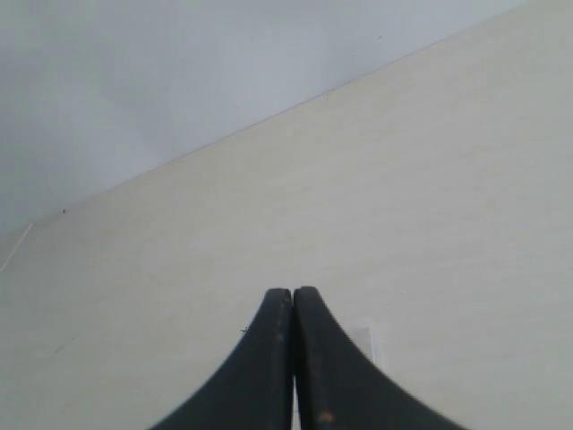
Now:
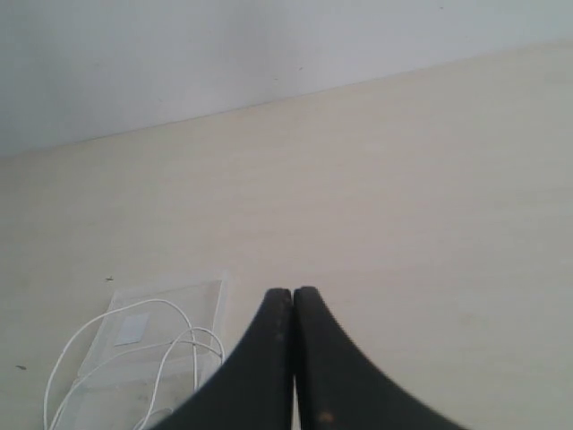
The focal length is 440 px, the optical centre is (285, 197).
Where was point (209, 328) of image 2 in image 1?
hidden
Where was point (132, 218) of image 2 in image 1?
[247, 250]
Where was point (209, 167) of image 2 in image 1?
[309, 178]
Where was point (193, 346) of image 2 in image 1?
hidden
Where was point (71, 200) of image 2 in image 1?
[180, 233]
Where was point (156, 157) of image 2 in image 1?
[249, 171]
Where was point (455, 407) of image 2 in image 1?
out of view
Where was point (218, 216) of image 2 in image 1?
[338, 240]
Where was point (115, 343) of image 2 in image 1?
hidden
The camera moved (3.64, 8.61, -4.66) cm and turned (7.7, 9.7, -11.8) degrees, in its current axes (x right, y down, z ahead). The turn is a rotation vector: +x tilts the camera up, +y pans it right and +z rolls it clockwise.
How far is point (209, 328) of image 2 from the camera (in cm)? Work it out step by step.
In image 1: hidden, so can't triangulate
Depth by eye ≈ 36.5 cm
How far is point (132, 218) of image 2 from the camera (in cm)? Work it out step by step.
In image 1: (247, 250)
Lens distortion: small
Corrected for the turn = (247, 250) rotated by (-7.7, -9.7, 11.8) degrees = (151, 296)
Shift in y = 296 - 218 = 78 px
Pixels from centre = 296 - 197 = 99 px
Depth = (focal length × move down - pixels from centre × move ahead) / shift = (440 × 8.61 - 99 × (-4.66)) / 78 = (3788.4 - (-461.34)) / 78 = 4249.74 / 78 = 54.5 cm
